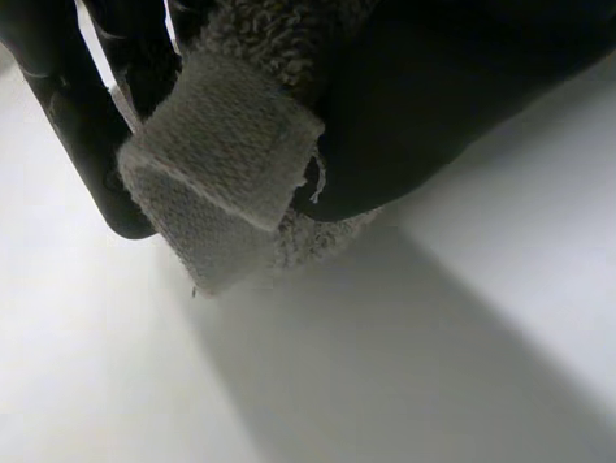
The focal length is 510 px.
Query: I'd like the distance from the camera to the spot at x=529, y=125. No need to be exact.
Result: about 19cm
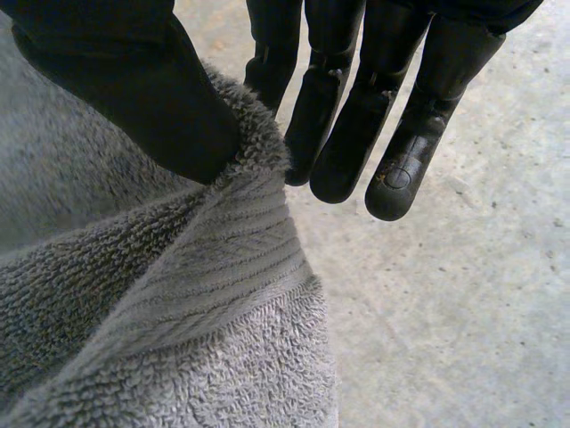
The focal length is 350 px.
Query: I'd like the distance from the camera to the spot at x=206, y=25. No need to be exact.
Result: about 78cm
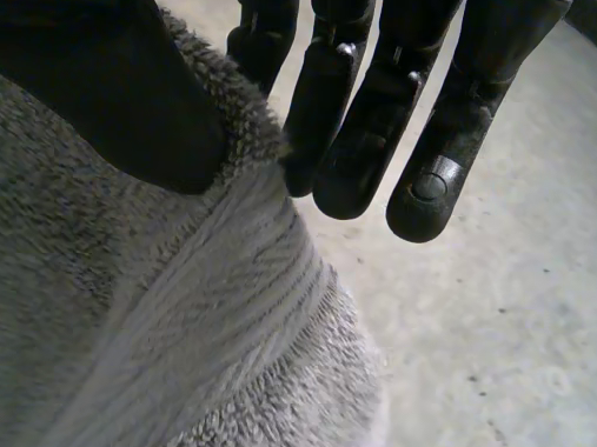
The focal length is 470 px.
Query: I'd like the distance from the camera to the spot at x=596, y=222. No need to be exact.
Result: about 87cm
